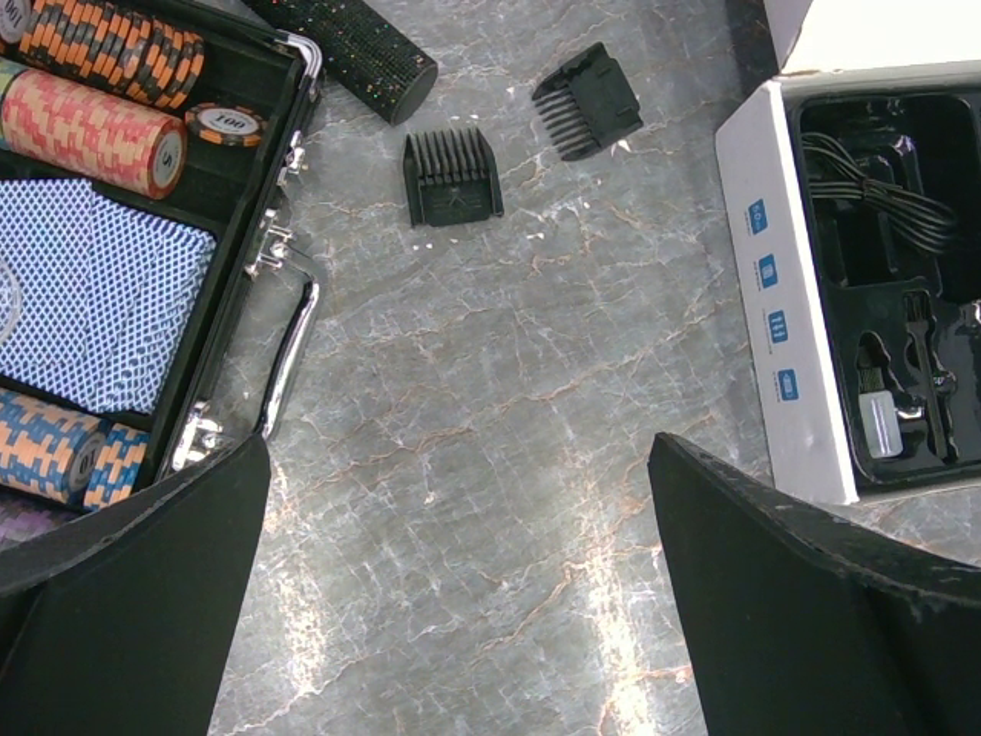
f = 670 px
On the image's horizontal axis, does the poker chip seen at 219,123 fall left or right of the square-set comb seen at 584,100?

left

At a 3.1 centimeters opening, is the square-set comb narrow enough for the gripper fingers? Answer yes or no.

no

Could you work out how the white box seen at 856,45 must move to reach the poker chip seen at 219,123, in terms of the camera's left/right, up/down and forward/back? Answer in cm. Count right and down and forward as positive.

-30.7, +3.9, -0.1

